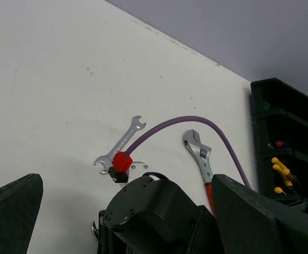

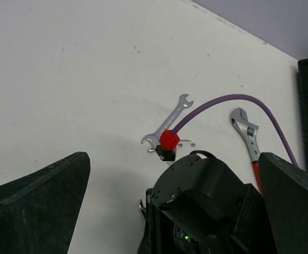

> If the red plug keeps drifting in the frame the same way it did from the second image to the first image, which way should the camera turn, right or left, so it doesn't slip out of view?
left
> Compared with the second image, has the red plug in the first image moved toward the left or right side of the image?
left
